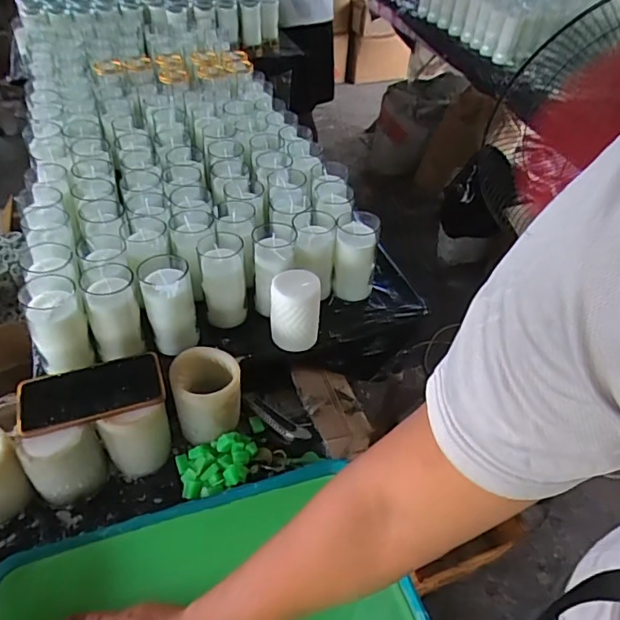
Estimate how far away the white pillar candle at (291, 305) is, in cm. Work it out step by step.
Edge pixels: (296, 268), (293, 352)
Physical size across the line of sight ≈ 12.1 cm
Apparent size = √((296 - 293)² + (352 - 268)²) = 84 px
Focal length ≈ 510 px
Depth = focal length · physical size / apparent size = 510 · 12.1 / 84 = 73.5 cm
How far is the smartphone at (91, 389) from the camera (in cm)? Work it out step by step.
Edge pixels: (16, 411), (163, 377)
Physical size across the line of sight ≈ 17.8 cm
Apparent size = √((163 - 16)² + (411 - 377)²) = 151 px
Depth = focal length · physical size / apparent size = 510 · 17.8 / 151 = 60.1 cm
